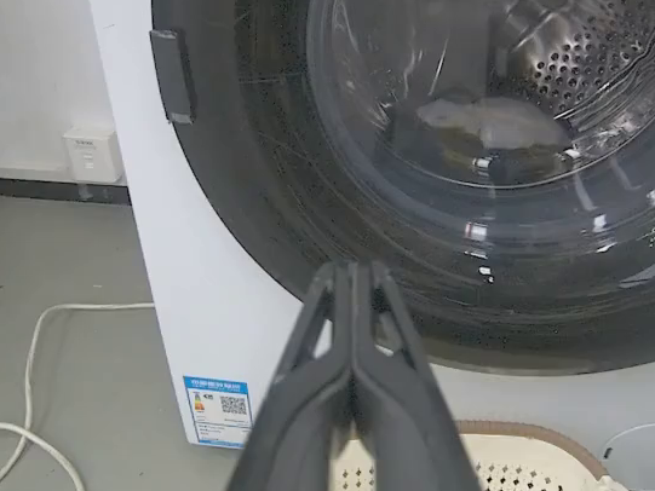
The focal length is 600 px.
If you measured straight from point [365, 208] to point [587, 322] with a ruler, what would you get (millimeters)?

189

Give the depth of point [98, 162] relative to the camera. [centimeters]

115.0

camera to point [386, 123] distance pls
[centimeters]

46.5

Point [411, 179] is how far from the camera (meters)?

0.477

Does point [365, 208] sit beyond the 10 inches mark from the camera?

yes

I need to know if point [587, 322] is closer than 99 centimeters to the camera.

yes

